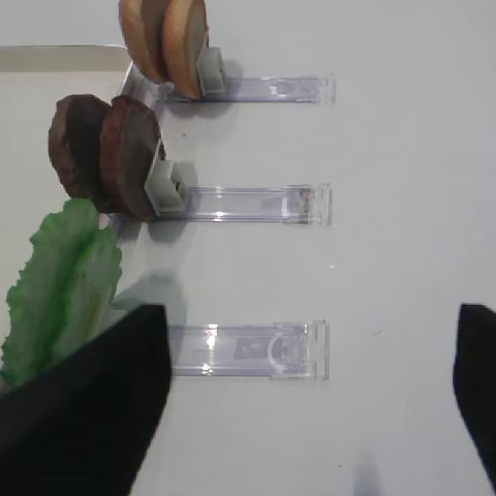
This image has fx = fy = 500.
Query: Relative to the gripper, how far over to the left or right is the lettuce at 63,290? Answer in a sentence.
Result: The TCP must translate sideways to align with the lettuce at 63,290, by 5.0 in to the left.
Query: How far is the lettuce at 63,290 beyond where the jaws currently end, along the gripper axis? Answer in a sentence.
Result: The axial distance from the jaws to the lettuce at 63,290 is 5.1 in.
